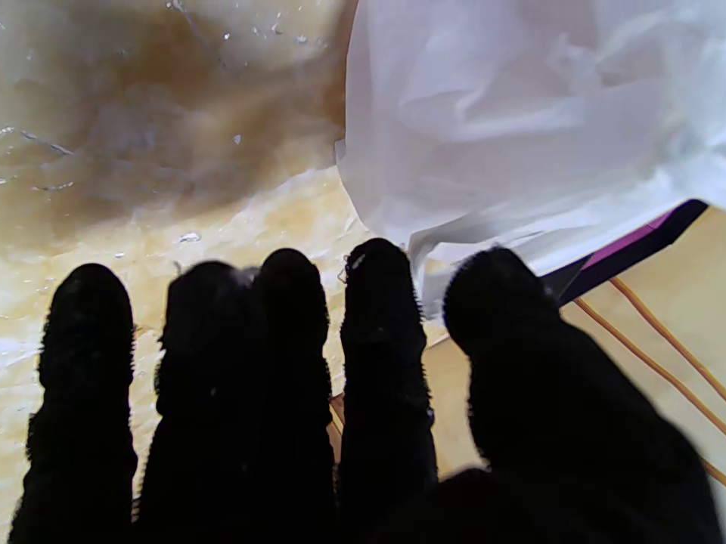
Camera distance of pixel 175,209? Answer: 0.165 m
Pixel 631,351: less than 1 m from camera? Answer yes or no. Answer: Yes
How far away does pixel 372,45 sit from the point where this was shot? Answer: 0.149 m
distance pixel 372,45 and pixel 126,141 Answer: 0.094 m
